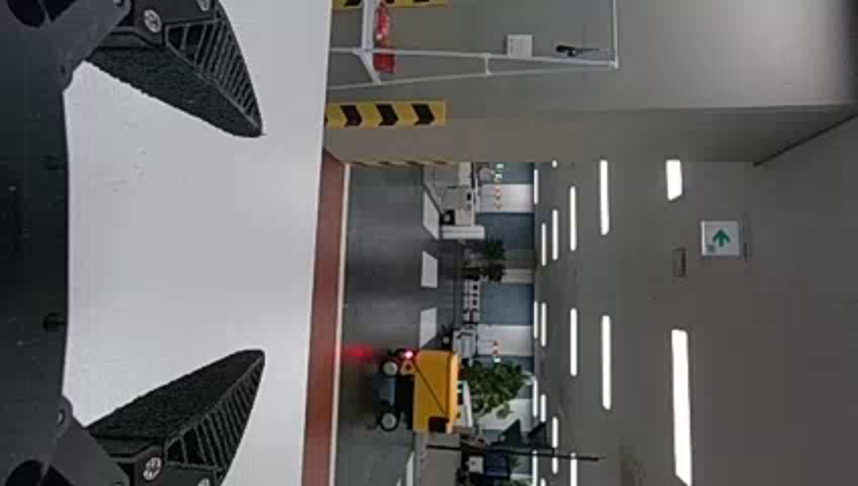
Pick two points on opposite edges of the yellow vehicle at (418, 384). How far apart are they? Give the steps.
Real size: about 70.9 cm
Edge pixels: (418, 353), (418, 430)
Size in pixels = 430 - 353 = 77 px
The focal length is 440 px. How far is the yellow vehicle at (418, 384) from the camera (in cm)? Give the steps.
Depth = focal length * real size / size in pixels = 440 * 70.9 / 77 = 405.1 cm
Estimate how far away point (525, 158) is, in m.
2.85
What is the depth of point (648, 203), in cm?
473.8
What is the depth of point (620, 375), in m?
5.63
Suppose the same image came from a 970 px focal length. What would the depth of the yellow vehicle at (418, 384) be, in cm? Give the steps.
Depth = focal length * real size / size in pixels = 970 * 70.9 / 77 = 893.2 cm
